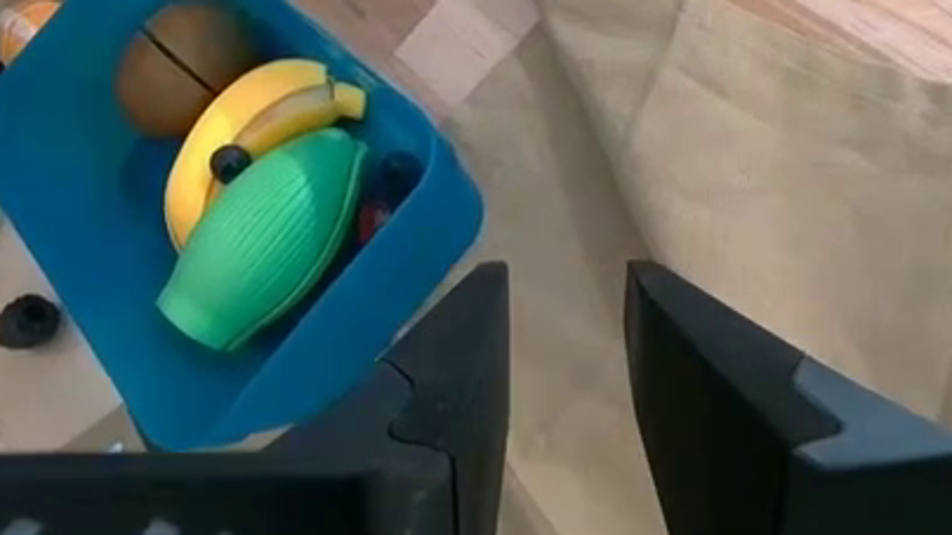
**Question:** Moving the yellow banana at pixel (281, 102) which way, right or left, would make it less off-centre in the picture?
A) left
B) right
**Answer:** B

**Question:** If someone wants to set a spoon beside the yellow banana on the same side as the gripper, which side, right or left, in the camera's view should they use?
A) right
B) left
**Answer:** A

